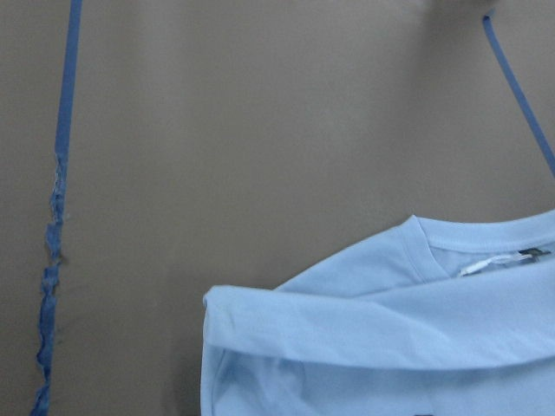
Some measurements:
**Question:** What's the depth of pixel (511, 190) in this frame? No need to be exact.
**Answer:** 0.33 m

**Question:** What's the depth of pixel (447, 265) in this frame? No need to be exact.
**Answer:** 0.29 m

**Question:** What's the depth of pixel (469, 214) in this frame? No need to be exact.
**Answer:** 0.32 m

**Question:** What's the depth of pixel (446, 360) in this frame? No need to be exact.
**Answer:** 0.26 m

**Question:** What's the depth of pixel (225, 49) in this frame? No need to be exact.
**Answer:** 0.36 m

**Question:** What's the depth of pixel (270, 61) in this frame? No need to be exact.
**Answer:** 0.36 m

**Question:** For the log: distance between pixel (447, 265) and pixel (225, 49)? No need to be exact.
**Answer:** 0.26 m

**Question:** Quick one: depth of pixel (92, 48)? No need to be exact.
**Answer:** 0.35 m

